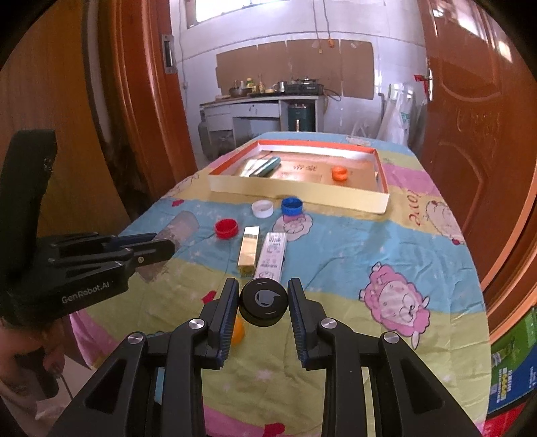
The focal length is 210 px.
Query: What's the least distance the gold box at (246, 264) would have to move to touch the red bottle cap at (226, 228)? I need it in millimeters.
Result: 18
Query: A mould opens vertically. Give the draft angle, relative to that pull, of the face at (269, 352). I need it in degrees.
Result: 90
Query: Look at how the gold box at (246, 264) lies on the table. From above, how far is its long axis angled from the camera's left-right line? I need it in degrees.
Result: 86
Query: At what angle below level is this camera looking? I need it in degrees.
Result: 36
